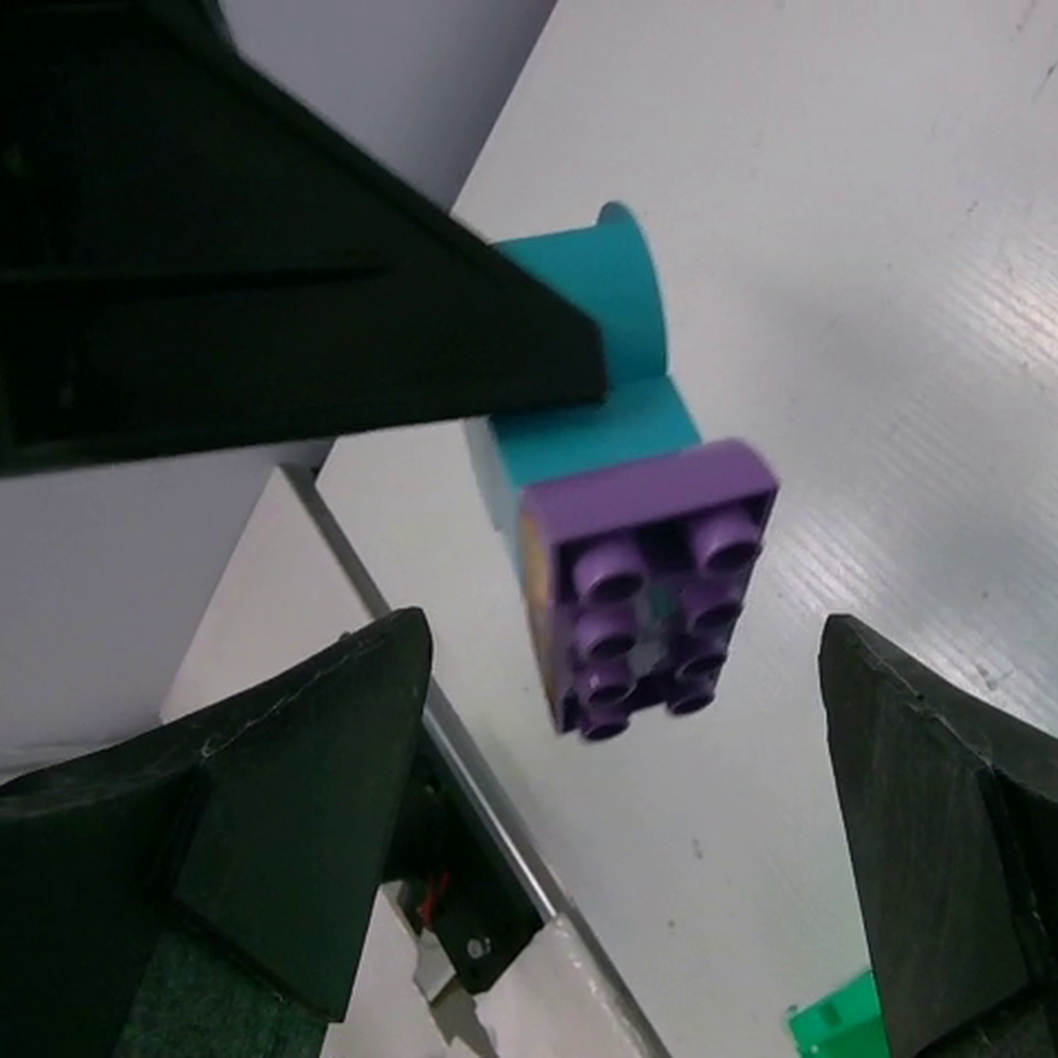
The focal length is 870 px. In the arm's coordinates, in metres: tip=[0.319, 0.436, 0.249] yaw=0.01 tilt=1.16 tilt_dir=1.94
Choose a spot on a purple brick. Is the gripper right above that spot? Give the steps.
Purple brick: at (649, 585)
Spot straight below the gripper: (620, 632)
Error right in the image ≈ 0.024 m
Error up in the image ≈ 0.005 m
Image right, in the arm's axes = (cos(yaw), sin(yaw)) = (cos(0.01), sin(0.01)) = (1.000, 0.010)
Image up, in the arm's axes = (-sin(yaw), cos(yaw)) = (-0.010, 1.000)
Move = error right * image right + error up * image up = 0.024 * (1.000, 0.010) + 0.005 * (-0.010, 1.000) = (0.024, 0.005) m
New position = tip + move = (0.319, 0.436) + (0.024, 0.005) = (0.343, 0.441) m
Length of the move = sqrt(0.024^2 + 0.005^2) = 0.025 m
Lined up (within 0.02 m)? 0.025 >= 0.02, so no
